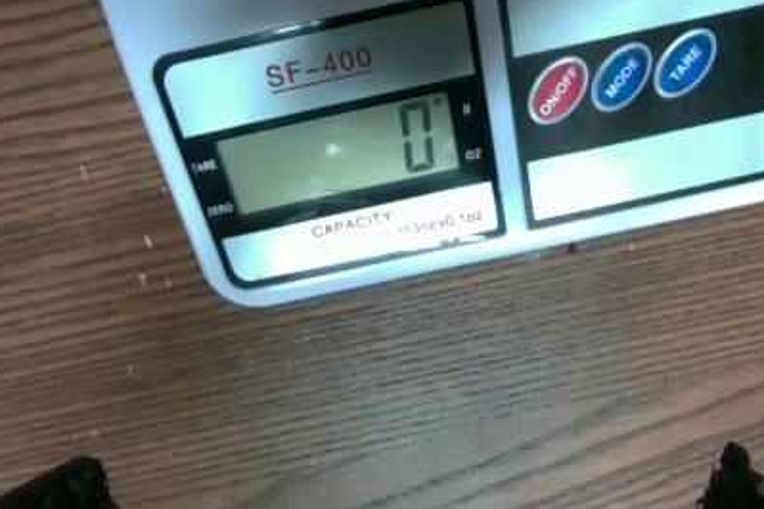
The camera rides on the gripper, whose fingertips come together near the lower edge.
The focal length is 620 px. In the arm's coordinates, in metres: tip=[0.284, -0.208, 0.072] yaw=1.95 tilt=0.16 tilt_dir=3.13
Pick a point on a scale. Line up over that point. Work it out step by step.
Scale: pixel (667, 144)
Going straight down, the gripper lands at: (397, 308)
Error right in the image ≈ 0.063 m
Error up in the image ≈ 0.047 m
Image right, in the arm's axes = (cos(yaw), sin(yaw)) = (cos(1.95), sin(1.95)) = (-0.370, 0.929)
Image up, in the arm's axes = (-sin(yaw), cos(yaw)) = (-0.929, -0.370)
Move = error right × image right + error up × image up = 0.063 × (-0.370, 0.929) + 0.047 × (-0.929, -0.370) = (-0.067, 0.041) m
Target = tip + move = (0.284, -0.208) + (-0.067, 0.041) = (0.217, -0.167) m
Distance to move = √((-0.067)² + 0.041²) = 0.079 m
Lined up before the move (within 0.02 m)? 0.079 ≥ 0.02, so no
